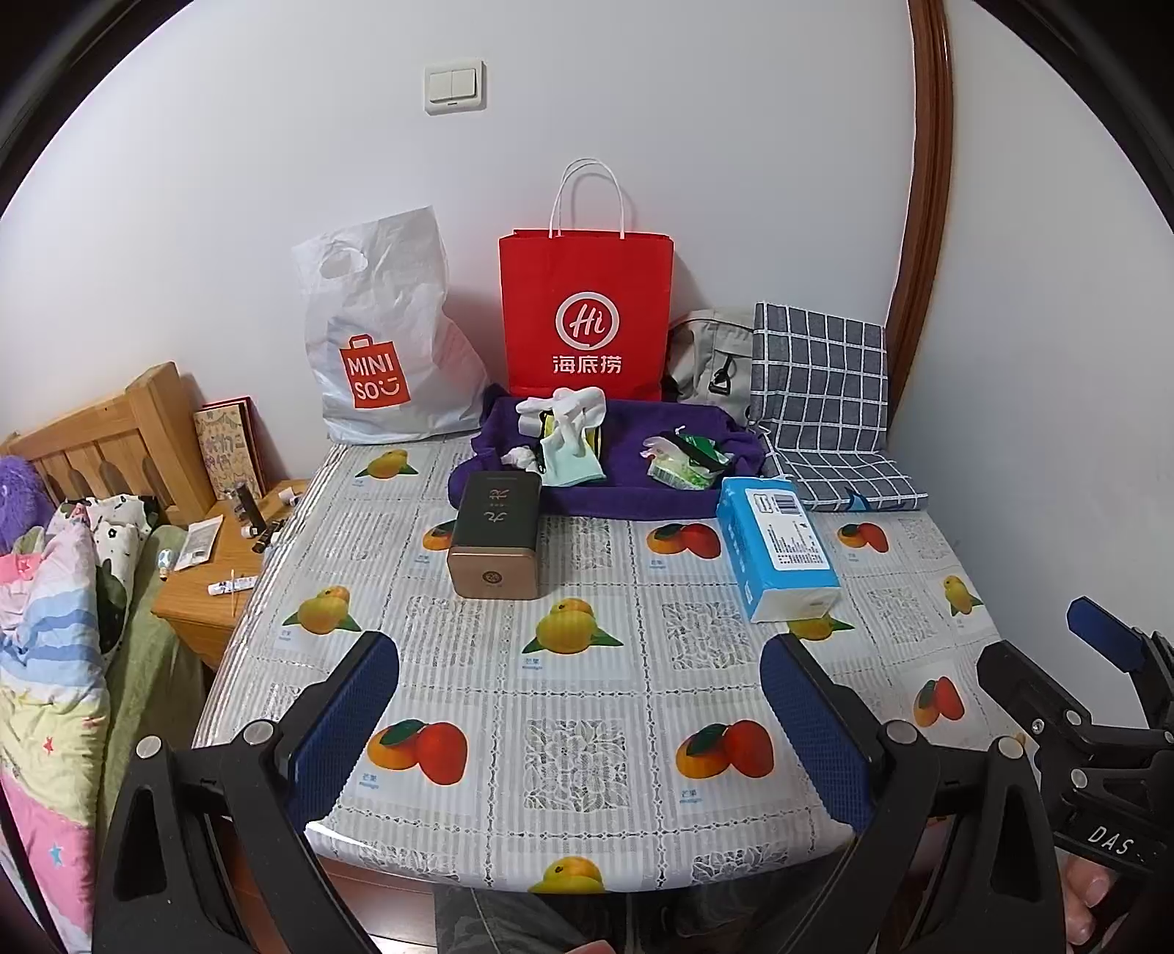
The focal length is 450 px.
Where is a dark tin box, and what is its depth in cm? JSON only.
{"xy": [496, 536], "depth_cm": 40.0}
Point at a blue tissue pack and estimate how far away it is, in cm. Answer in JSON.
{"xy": [775, 551], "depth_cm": 40.0}
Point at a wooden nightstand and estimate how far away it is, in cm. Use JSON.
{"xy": [213, 566], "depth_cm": 63.3}
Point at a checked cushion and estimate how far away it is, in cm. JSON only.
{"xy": [822, 397], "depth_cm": 59.0}
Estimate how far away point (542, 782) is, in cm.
29.5
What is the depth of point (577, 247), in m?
0.507
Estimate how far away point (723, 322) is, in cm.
59.1
